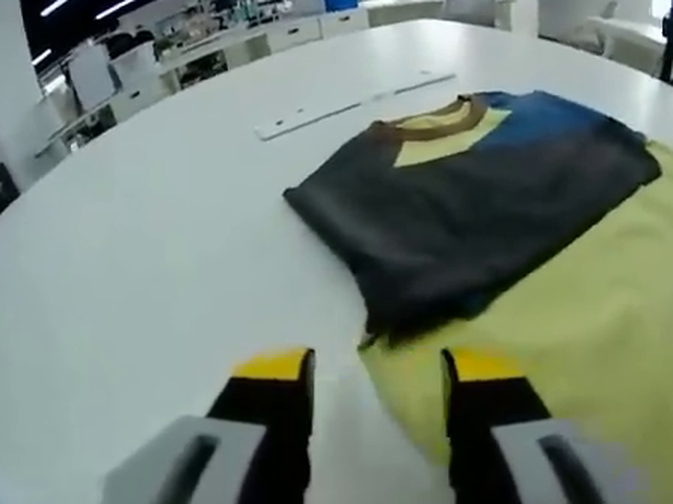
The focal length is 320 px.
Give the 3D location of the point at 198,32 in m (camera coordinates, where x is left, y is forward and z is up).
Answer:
(2.471, 4.038, 3.541)

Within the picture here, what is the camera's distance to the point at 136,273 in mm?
231

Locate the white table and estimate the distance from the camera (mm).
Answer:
(104, 270), 244 mm

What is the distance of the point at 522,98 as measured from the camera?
11.68 inches

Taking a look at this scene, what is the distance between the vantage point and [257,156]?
1.051 feet

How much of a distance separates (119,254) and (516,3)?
15.060ft

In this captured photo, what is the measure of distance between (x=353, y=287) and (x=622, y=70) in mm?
699

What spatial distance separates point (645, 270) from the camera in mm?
127

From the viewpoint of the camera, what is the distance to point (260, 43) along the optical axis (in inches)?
76.75

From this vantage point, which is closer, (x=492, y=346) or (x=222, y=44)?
(x=492, y=346)

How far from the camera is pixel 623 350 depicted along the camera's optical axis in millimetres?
106

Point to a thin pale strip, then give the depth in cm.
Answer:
[346, 104], 37.0 cm

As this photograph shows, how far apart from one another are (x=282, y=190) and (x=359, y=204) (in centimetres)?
7.0

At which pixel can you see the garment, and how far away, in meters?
[482,202], 0.194 meters

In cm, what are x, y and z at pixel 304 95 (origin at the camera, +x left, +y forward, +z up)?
(5.3, 43.0, 22.8)

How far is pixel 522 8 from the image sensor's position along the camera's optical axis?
2662 mm

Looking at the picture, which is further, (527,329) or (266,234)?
(266,234)

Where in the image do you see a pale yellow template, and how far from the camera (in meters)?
(633,331), 0.109 meters

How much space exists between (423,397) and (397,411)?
13 millimetres

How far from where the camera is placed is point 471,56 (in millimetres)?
458

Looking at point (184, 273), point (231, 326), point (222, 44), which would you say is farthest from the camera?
point (222, 44)
